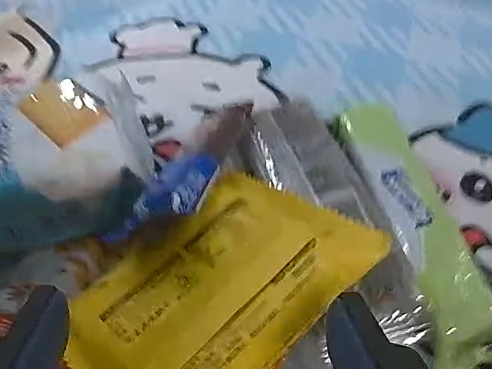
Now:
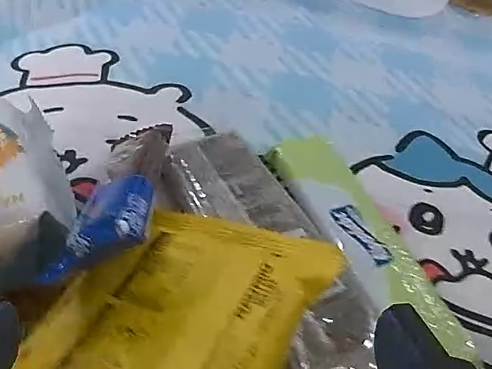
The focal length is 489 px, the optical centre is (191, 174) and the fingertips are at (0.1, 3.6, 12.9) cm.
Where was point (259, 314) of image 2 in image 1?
[291, 282]
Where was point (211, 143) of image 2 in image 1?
[283, 111]
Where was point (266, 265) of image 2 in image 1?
[310, 240]
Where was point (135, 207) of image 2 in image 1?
[193, 183]
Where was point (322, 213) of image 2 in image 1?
[375, 175]
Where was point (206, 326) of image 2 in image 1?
[244, 285]
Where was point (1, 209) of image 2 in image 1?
[90, 165]
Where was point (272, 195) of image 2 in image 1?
[331, 158]
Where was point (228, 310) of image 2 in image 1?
[267, 275]
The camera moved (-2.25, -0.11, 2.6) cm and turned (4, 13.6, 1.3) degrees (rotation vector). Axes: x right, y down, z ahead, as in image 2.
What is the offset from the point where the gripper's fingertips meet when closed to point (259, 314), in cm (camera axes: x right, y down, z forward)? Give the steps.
Same point in image 1: (291, 282)
Lens distortion: small
Corrected for the turn = (291, 282) rotated by (-4, -13.6, -1.3) degrees = (177, 315)
Parallax in x = 177 − 259 = -82 px
Pixels from centre = 177 − 191 = -14 px
Depth = (focal length × move right − pixels from centre × move ahead) / parallax = (489 × (-2.25) − (-14) × 2.6) / (-82) = (-1100.25 − (-36.4)) / (-82) = -1063.85 / (-82) = 13.0 cm
Right of the camera ≈ 1.9 cm
Down from the camera ≈ 3.8 cm
Offset = (right, down, depth) − fingertips = (1.9, 3.8, 13.0) − (0.1, 3.6, 12.9) = (1.8, 0.2, 0.1) cm
Would closing now pinch that exact spot? yes
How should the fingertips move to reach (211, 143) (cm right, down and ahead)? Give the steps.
Same point in image 1: (283, 111)
Lens distortion: small
Corrected for the turn = (283, 111) rotated by (-4, -13.6, -1.3) degrees = (165, 146)
Parallax in x = 165 − 211 = -46 px
Pixels from centre = 165 − 191 = -26 px
Depth = (focal length × move right − pixels from centre × move ahead) / parallax = (489 × (-2.25) − (-26) × 2.6) / (-46) = (-1100.25 − (-67.6)) / (-46) = -1032.65 / (-46) = 22.4 cm
Right of the camera = (x − centre x) × depth / focal length = (211 − 191) × 22.4 / 489 = 0.9 cm
Down from the camera = (y − centre y) × depth / focal length = (143 − 174) × 22.4 / 489 = -1.4 cm
Offset = (right, down, depth) − fingertips = (0.9, -1.4, 22.4) − (0.1, 3.6, 12.9) = (0.8, -5.0, 9.5) cm
Would closing now pinch that exact spot? no
